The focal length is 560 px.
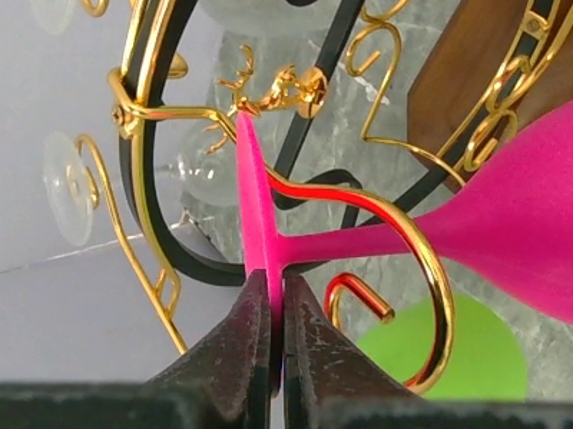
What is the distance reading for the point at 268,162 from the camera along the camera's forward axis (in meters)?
0.583

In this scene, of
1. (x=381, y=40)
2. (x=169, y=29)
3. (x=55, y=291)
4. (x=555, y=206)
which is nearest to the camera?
(x=555, y=206)

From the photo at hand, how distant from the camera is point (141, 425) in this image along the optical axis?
0.109 ft

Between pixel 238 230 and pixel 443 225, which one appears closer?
pixel 443 225

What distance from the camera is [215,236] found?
68.5 cm

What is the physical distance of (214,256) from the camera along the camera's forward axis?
0.709 m

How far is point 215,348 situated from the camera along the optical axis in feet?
0.307

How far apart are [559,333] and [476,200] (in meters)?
0.292

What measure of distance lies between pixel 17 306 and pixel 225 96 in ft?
1.018

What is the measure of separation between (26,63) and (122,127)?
1.160 feet

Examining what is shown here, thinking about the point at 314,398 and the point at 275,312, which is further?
the point at 275,312

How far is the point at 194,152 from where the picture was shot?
38.7 cm

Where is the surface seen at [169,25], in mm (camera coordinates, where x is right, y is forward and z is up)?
(-35, 169, 57)

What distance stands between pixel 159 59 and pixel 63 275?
510mm

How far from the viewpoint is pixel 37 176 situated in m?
0.561

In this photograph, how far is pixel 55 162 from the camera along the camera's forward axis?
341 mm

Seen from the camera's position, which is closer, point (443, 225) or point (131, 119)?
point (443, 225)

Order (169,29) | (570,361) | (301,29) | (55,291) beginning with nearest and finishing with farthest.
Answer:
(169,29) < (570,361) < (301,29) < (55,291)

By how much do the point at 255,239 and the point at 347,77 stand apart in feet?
1.197

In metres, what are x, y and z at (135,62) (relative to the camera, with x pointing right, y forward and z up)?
(-0.049, 0.181, 0.049)

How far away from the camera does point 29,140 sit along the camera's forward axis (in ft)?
1.741

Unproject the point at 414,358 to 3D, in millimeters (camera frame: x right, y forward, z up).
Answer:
(63, 276, -71)

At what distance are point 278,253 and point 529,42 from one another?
0.880 ft
